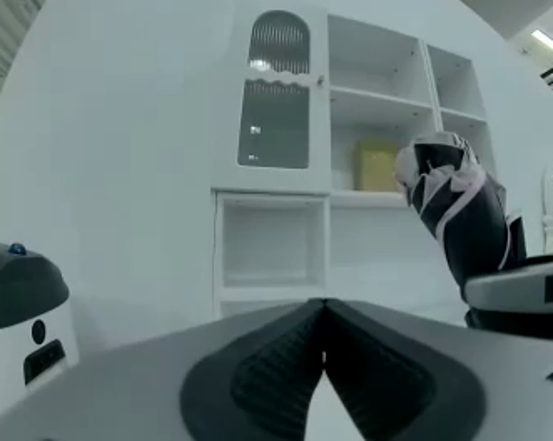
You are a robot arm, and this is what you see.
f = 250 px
Q: Depth estimate for the surface at (x=371, y=219), please. [millimetres] Use a full sentence.
A: By my estimate, the surface at (x=371, y=219) is 901 mm from the camera.
Q: What distance separates the surface at (x=508, y=2) from the surface at (x=371, y=219)? [millimetres] Use a full sentence.
A: The surface at (x=371, y=219) lies at a distance from the surface at (x=508, y=2) of about 6189 mm.
Q: Say which is more distant from the camera: the surface at (x=410, y=152) or the surface at (x=159, y=289). Use a full sentence.
A: Between the surface at (x=410, y=152) and the surface at (x=159, y=289), the object deeper in the scene is the surface at (x=159, y=289).
Q: what is distance between the surface at (x=540, y=207) and the surface at (x=448, y=65)
[millimetres] Use a full sentence.
A: A string stretched from the surface at (x=540, y=207) to the surface at (x=448, y=65) would measure 1073 mm.
